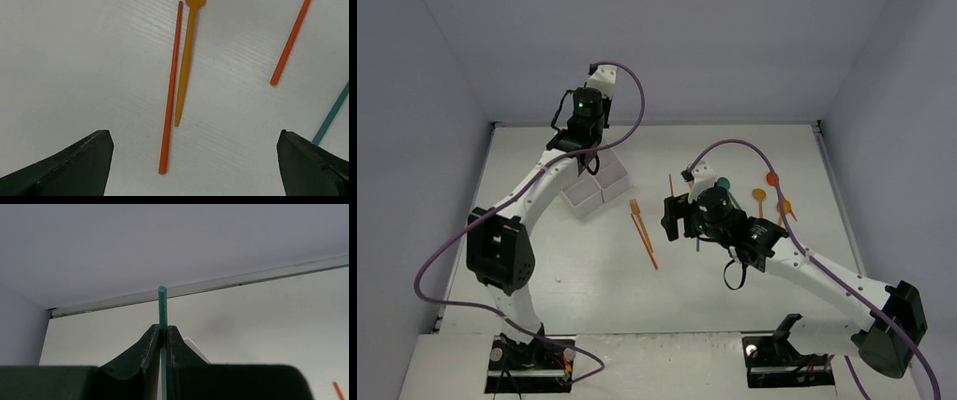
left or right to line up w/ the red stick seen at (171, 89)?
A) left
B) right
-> A
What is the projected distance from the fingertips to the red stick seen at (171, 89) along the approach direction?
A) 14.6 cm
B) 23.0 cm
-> A
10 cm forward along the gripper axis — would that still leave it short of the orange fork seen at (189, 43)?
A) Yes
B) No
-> A
